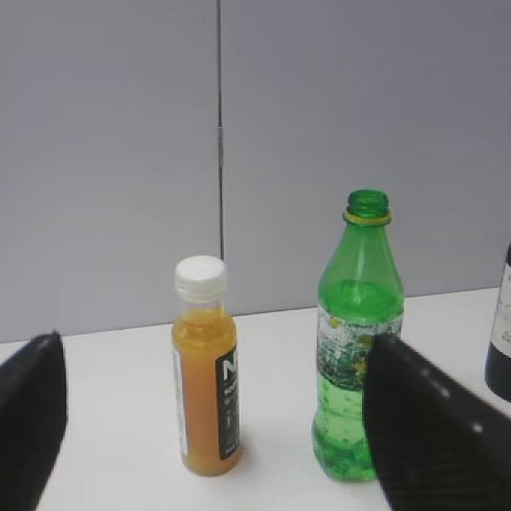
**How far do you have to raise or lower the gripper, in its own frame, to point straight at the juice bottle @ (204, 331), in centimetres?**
13 centimetres down

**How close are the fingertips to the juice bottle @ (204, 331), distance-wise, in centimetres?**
26 centimetres

